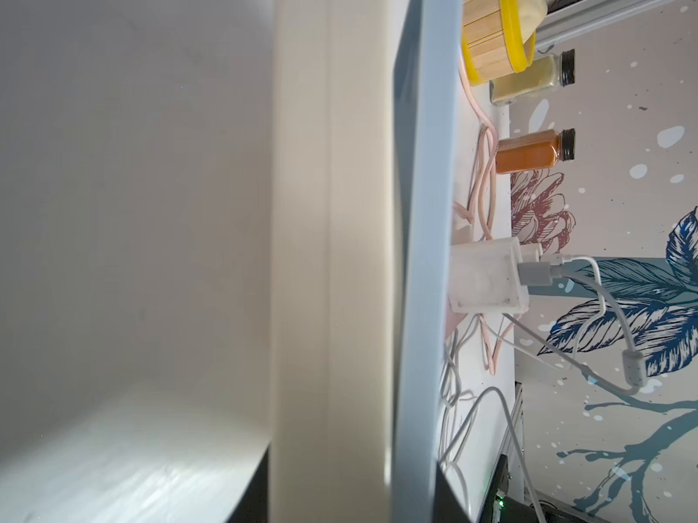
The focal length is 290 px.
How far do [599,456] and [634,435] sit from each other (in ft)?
0.288

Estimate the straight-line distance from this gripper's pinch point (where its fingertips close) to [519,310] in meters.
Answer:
0.197

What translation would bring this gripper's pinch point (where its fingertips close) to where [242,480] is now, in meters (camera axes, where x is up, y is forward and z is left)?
(-0.047, 0.041, 0.047)

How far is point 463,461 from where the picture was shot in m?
0.398

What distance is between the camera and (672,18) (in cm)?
49.2

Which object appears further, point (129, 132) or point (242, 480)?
point (242, 480)

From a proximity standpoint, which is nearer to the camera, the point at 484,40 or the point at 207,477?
the point at 207,477

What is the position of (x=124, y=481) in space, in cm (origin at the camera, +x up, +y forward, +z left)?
(-7.1, 10.0, 7.7)

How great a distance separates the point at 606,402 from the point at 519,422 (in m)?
0.179

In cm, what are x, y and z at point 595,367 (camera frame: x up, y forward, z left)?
(-21.3, 65.4, -53.0)

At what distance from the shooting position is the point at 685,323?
1.828 feet

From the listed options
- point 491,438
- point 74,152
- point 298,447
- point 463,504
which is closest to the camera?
point 298,447

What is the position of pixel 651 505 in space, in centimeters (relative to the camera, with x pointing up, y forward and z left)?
(-47.7, 64.3, -62.9)

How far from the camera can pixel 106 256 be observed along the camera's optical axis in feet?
0.304

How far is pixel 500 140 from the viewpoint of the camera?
1.737 ft

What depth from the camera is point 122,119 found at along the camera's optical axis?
0.095 m

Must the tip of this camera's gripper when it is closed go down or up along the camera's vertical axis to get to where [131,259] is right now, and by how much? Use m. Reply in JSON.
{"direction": "up", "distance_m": 0.049}

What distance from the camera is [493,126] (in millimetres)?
484

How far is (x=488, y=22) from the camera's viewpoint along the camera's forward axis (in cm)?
31.0

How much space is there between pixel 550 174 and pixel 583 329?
320mm

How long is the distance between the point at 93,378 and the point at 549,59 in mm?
575

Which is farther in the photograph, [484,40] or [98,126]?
[484,40]

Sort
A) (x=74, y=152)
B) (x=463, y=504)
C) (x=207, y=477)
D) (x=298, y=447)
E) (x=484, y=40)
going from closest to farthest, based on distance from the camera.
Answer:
(x=298, y=447) → (x=74, y=152) → (x=207, y=477) → (x=484, y=40) → (x=463, y=504)

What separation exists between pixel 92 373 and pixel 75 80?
0.279 feet

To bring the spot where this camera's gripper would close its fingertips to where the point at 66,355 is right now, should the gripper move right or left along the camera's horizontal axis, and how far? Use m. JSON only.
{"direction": "left", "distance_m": 0.082}

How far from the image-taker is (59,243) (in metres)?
0.084

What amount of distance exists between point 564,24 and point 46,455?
2.730 ft
